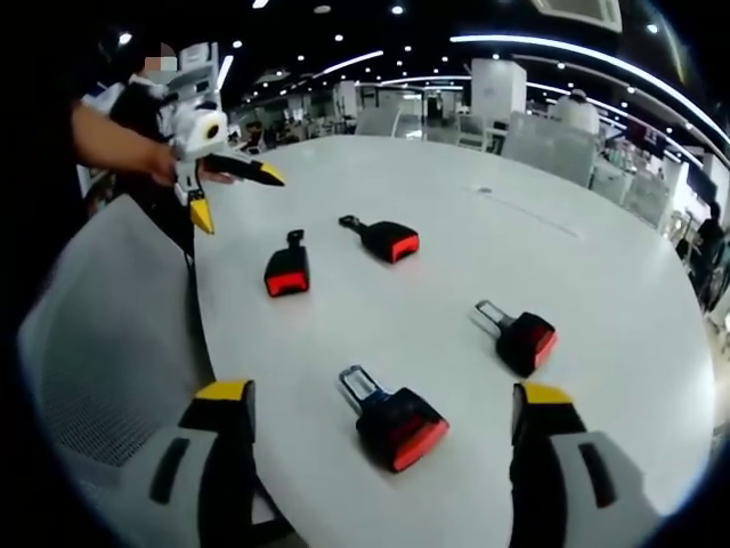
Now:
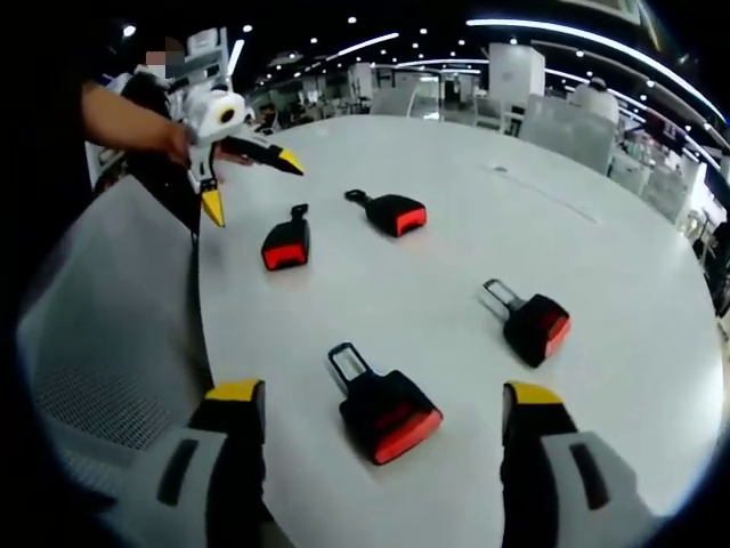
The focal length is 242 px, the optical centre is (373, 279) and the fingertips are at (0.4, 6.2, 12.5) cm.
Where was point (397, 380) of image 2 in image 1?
[406, 396]
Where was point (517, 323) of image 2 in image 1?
[508, 339]
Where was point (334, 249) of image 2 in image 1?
[333, 275]
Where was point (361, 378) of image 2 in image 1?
[372, 397]
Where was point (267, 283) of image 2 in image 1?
[271, 310]
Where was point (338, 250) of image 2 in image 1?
[336, 276]
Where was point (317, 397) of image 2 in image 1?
[331, 416]
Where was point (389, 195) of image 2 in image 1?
[383, 222]
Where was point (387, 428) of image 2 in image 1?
[401, 439]
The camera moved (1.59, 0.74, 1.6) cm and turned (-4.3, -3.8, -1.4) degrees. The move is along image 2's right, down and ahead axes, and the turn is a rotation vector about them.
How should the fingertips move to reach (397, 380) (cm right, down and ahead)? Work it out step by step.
In image 1: (406, 396)
Lens distortion: small
Corrected for the turn = (406, 396) rotated by (4.3, 3.8, 1.4) degrees = (419, 376)
Shift in x = 419 - 397 = 22 px
Pixels from centre = 419 - 373 = 46 px
Depth = (focal length · move right - pixels from centre · move ahead) / shift = (242 · 1.59 - 46 · 1.6) / 22 = (384.78 - 73.6) / 22 = 311.18 / 22 = 14.1 cm
Right of the camera ≈ 1.5 cm
Down from the camera ≈ 6.3 cm
From the fingertips = (right, down, depth) - fingertips = (1.5, 6.3, 14.1) - (0.4, 6.2, 12.5) = (1.1, 0.1, 1.6) cm
Would the fingertips close on that exact spot? no
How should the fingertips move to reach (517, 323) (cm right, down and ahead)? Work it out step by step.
In image 1: (508, 339)
Lens distortion: too large to triangulate
Depth ≈ 15.8 cm
Right of the camera ≈ 10.9 cm
Down from the camera ≈ 3.3 cm
From the fingertips = (right, down, depth) - fingertips = (10.9, 3.3, 15.8) - (0.4, 6.2, 12.5) = (10.5, -2.9, 3.3) cm
Would the fingertips close on that exact spot? no
